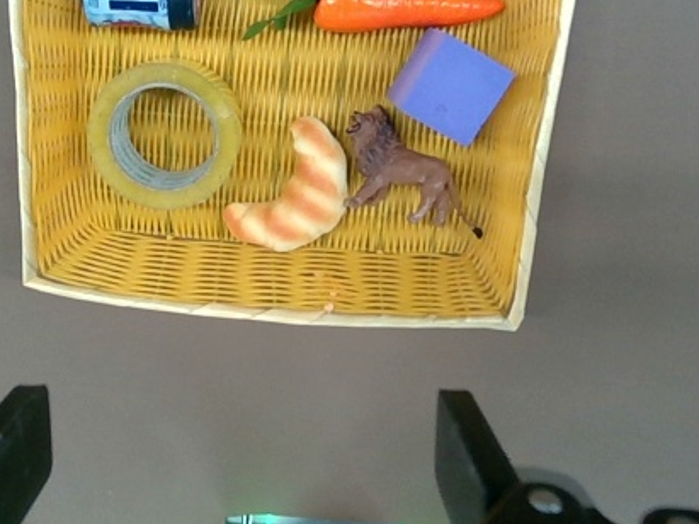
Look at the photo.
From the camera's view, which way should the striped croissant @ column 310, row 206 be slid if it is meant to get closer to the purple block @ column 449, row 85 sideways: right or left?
Right
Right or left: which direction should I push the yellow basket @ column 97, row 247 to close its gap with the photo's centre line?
Right
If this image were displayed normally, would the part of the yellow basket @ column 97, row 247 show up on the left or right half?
Left
